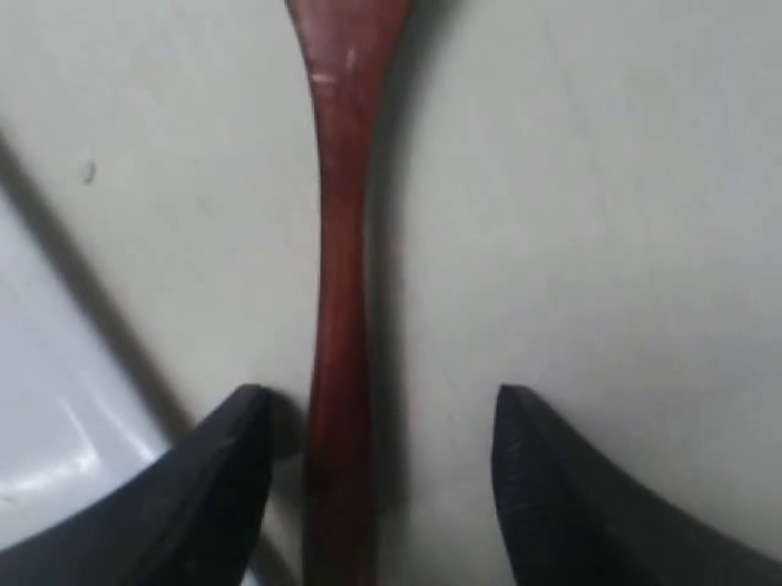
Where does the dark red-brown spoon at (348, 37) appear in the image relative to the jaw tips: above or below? Above.
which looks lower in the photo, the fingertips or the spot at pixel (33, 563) The spot at pixel (33, 563).
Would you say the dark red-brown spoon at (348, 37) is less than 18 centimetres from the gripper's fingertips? Yes.
